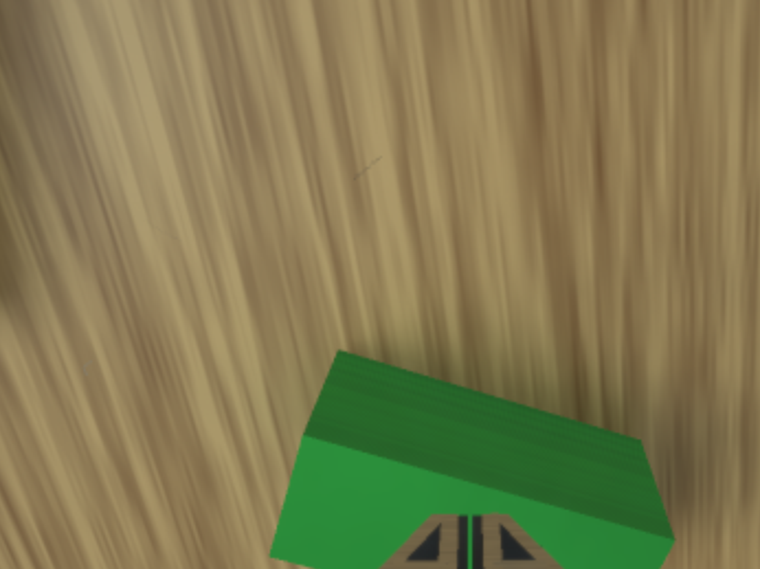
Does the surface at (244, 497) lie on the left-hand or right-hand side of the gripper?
Left, judging by the image.

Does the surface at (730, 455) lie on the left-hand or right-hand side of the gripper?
Right, judging by the image.

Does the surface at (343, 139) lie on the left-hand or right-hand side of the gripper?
Left, judging by the image.

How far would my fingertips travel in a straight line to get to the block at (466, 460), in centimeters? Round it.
roughly 5 cm

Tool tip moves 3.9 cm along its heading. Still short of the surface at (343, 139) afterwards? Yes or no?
yes

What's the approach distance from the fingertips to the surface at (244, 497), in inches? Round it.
Looks like 3 in.

